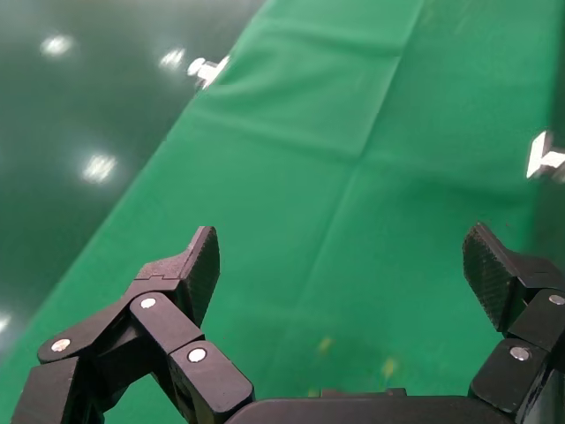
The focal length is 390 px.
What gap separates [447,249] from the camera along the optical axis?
486mm

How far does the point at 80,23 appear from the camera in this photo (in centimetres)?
78.3

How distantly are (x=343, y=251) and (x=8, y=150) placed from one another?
55.2 centimetres

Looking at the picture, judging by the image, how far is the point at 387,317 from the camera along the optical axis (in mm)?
454

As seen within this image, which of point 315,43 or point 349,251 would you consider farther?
point 315,43

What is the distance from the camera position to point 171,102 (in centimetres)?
66.5

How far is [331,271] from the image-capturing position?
49.0cm

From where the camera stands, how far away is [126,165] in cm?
61.1

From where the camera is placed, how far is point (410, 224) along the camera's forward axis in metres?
0.51

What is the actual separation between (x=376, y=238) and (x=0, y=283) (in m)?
0.50

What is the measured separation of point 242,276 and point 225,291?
2.9 cm

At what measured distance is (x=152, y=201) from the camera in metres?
0.57

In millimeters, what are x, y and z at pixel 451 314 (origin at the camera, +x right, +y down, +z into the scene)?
(203, 124, 443)

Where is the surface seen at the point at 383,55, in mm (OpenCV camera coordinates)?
(185, -286, 688)

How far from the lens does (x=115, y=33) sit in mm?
765

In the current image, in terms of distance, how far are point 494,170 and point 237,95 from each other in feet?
1.41

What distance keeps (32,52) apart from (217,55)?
1.133ft

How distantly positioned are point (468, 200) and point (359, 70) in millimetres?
305

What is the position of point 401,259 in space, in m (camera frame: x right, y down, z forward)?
(0.155, 0.062, 0.487)

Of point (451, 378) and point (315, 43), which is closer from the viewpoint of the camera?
point (451, 378)
